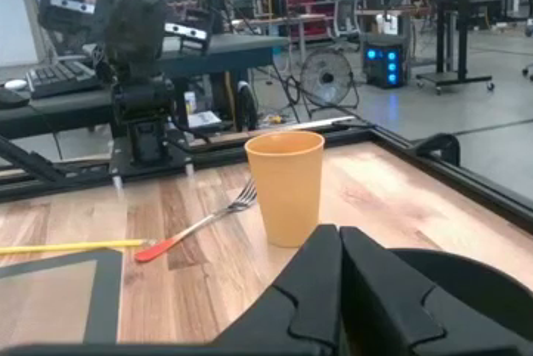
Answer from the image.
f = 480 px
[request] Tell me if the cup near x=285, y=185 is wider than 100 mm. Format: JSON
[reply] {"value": false}
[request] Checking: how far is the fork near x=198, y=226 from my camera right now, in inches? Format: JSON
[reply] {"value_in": 22.3}
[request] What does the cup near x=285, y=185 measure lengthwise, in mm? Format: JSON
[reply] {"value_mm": 126}
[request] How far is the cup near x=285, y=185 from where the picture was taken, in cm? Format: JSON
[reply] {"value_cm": 47.5}
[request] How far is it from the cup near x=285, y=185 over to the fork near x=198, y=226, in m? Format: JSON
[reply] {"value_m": 0.149}
